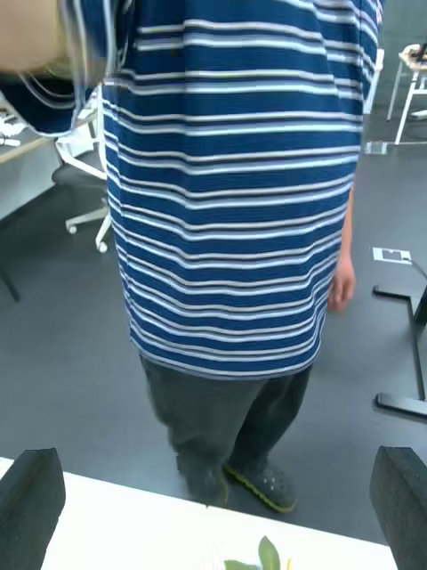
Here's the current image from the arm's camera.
Estimate depth: the spot at pixel (199, 539). In m, please. Answer in a sentence.
=> The camera is 0.41 m from the spot at pixel (199, 539).
Compute the depth of the spot at pixel (262, 197) in camera coordinates. In m, please. Tell me briefly.
=> Maybe 0.33 m.
Which is closer to where the photo was taken from, the spot at pixel (141, 479) or the spot at pixel (333, 355)? Answer in a sentence.
=> The spot at pixel (141, 479) is in front.
Range to the spot at pixel (37, 304) (m)? Answer in a sentence.
=> The depth is 1.88 m.
how far away is the spot at pixel (308, 402) from the camera in this shot
In m, please. Tell me briefly.
=> Somewhere near 1.36 m.
Distance of the spot at pixel (36, 279) from the lens (m)? Tell me briefly.
=> 2.06 m from the camera.
dist the spot at pixel (37, 304) to the spot at pixel (199, 539) (m)? Answer in a sentence.
=> That's roughly 1.74 m.
